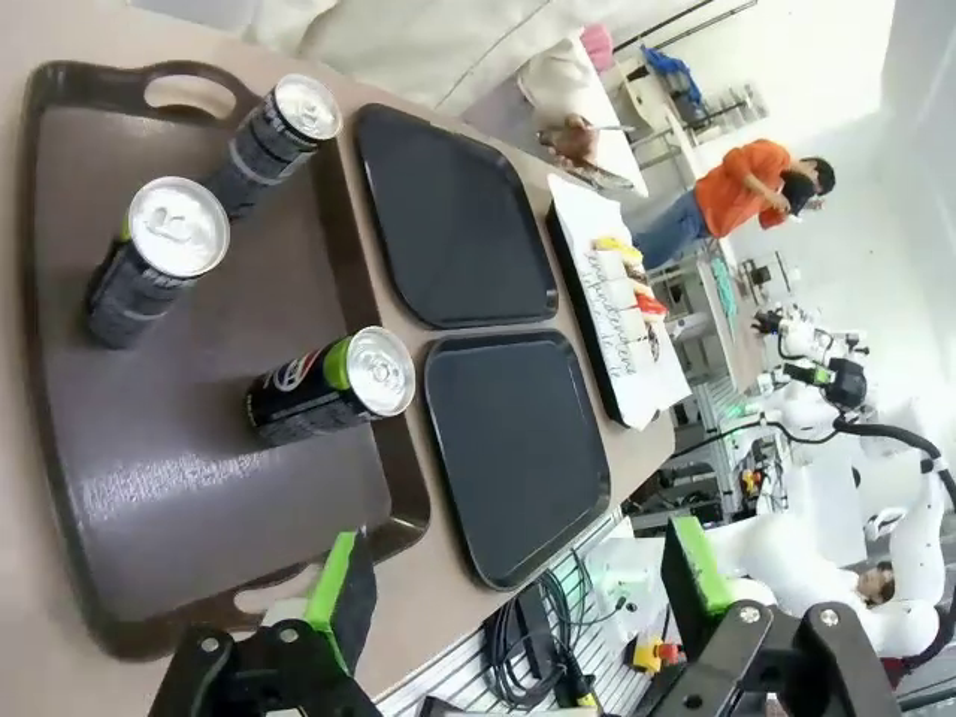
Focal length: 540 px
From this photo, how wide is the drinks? 0.047 m, roughly.
